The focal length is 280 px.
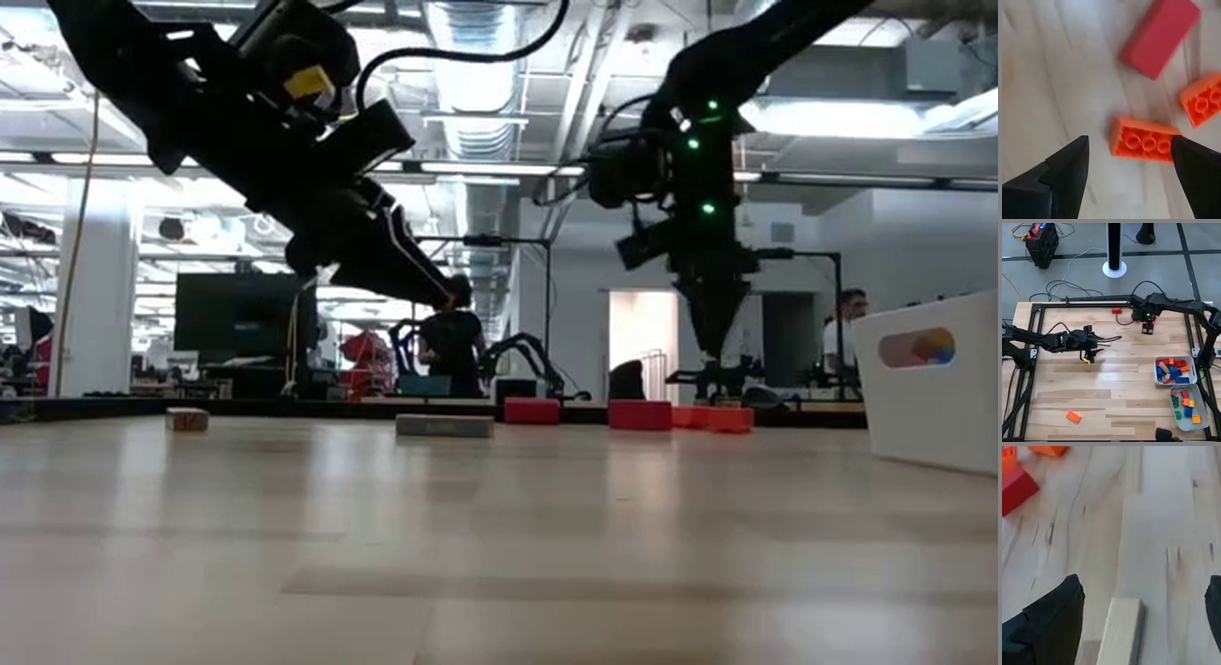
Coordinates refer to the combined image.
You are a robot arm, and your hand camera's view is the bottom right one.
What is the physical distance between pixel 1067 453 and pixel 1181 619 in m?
0.274

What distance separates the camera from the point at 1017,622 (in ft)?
0.227

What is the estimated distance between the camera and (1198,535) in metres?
0.234

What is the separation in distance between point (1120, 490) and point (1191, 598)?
0.472 feet

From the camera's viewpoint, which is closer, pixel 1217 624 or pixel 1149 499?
pixel 1217 624

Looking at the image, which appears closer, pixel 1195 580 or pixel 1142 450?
pixel 1195 580

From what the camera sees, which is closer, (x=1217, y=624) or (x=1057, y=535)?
(x=1217, y=624)

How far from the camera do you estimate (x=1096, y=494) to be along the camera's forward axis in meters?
0.306

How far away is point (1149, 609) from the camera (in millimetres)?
216

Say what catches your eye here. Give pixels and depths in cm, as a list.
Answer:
- tan block [1117, 647]: 19.5 cm

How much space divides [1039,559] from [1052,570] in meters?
0.024

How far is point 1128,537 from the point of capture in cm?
25.9

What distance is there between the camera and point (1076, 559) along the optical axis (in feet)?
0.879

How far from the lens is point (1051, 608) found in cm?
7.7

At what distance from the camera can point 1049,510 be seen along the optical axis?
321 mm

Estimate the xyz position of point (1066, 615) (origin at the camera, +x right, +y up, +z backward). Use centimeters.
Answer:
(-1.3, -1.7, -8.1)

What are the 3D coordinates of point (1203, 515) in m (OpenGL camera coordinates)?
(0.082, 0.036, -0.242)
